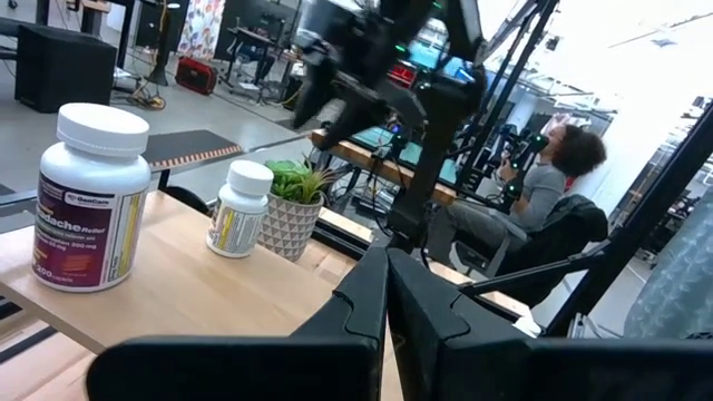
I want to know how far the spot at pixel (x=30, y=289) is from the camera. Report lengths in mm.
255 mm
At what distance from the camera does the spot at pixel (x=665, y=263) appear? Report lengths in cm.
270.6 cm
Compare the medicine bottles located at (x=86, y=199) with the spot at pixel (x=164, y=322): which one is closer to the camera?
the medicine bottles located at (x=86, y=199)
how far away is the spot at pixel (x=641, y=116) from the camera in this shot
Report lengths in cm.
431.5 cm
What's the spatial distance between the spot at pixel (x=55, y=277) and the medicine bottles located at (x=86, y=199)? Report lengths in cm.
7.0 cm
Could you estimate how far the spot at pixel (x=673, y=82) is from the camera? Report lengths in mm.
4112 mm
